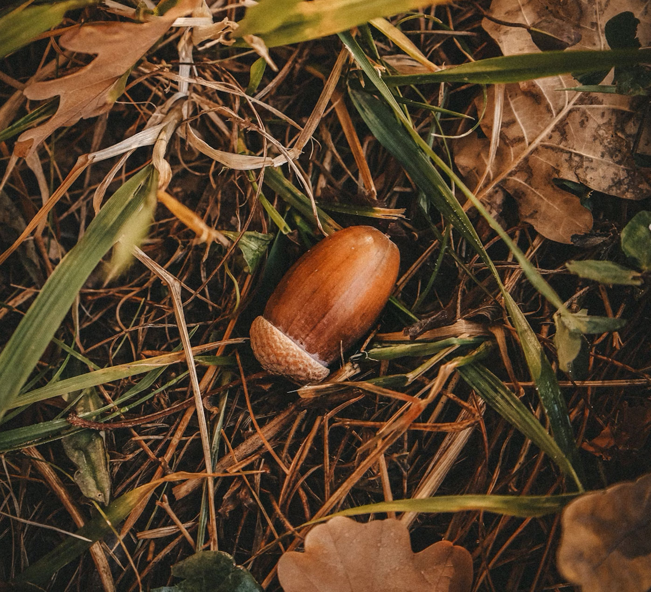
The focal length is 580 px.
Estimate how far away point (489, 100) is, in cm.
10.7
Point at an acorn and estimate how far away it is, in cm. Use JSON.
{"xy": [326, 303], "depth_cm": 10.0}
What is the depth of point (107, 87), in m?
0.094
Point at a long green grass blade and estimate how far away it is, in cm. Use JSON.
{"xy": [463, 225], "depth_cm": 9.9}
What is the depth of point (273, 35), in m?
0.091
